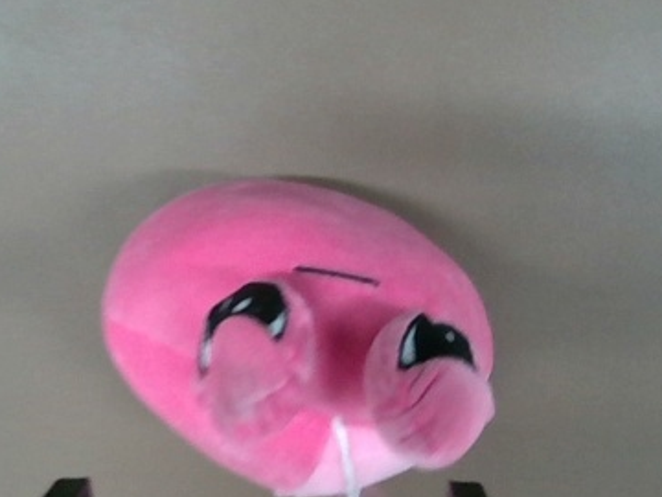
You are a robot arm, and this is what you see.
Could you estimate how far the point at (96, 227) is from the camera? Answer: around 40.1 cm
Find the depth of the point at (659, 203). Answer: around 42.1 cm
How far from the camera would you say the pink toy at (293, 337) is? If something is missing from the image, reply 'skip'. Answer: around 24.5 cm
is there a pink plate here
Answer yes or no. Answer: no
